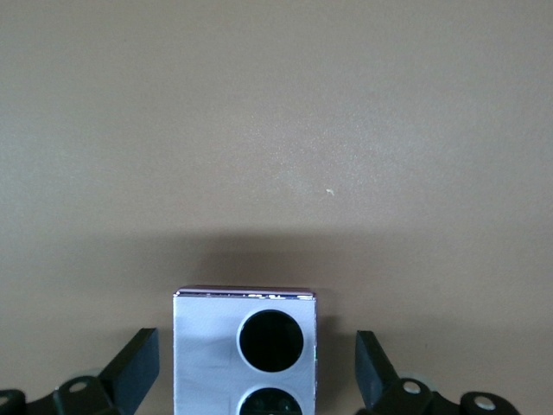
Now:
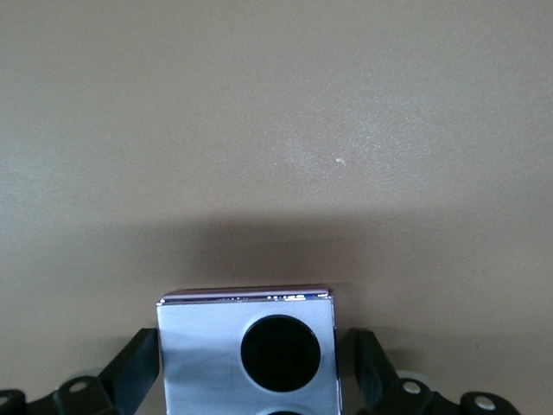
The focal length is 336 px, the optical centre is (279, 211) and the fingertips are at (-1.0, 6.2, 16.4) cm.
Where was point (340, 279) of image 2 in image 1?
[322, 285]
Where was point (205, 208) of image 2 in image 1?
[217, 220]
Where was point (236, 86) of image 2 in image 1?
[251, 124]
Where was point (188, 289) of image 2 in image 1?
[199, 285]
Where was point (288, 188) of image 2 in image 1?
[286, 209]
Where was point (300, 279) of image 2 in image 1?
[290, 283]
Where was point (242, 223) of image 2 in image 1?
[247, 235]
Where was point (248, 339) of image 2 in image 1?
[246, 328]
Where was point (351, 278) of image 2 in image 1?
[331, 285]
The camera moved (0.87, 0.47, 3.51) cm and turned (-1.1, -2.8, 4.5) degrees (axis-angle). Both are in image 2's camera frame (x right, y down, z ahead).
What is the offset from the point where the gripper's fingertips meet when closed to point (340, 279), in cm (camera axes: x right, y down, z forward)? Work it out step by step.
Same point in image 1: (322, 285)
Lens distortion: small
Corrected for the turn = (322, 285) rotated by (1.1, 2.8, -4.5) degrees = (344, 275)
Disparity in x = 344 - 340 = 4 px, too small to triangulate
Estimated depth ≈ 14.6 cm
Right of the camera = (x - centre x) * depth / focal length = (340 - 279) * 14.6 / 336 = 2.7 cm
Down from the camera = (y - centre y) * depth / focal length = (279 - 211) * 14.6 / 336 = 3.0 cm
From the fingertips = (right, down, depth) - fingertips = (2.7, 3.0, 14.6) - (-1.0, 6.2, 16.4) = (3.7, -3.2, -1.8) cm
Is that point where the fingertips would close? no
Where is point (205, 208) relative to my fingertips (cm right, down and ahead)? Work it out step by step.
Same point in image 1: (217, 220)
Lens distortion: small
Corrected for the turn = (217, 220) rotated by (1.1, 2.8, -4.5) degrees = (234, 218)
Disparity in x = 234 - 205 = 29 px
Pixels from centre = 234 - 279 = -45 px
Depth = (focal length * move right - pixels from centre * move ahead) / disparity = (336 * 0.87 - (-45) * 3.51) / 29 = (292.32 - (-157.95)) / 29 = 450.27 / 29 = 15.5 cm
Right of the camera = (x - centre x) * depth / focal length = (205 - 279) * 15.5 / 336 = -3.4 cm
Down from the camera = (y - centre y) * depth / focal length = (208 - 211) * 15.5 / 336 = -0.1 cm
From the fingertips = (right, down, depth) - fingertips = (-3.4, -0.1, 15.5) - (-1.0, 6.2, 16.4) = (-2.4, -6.3, -0.9) cm
Is that point where the fingertips would close? no
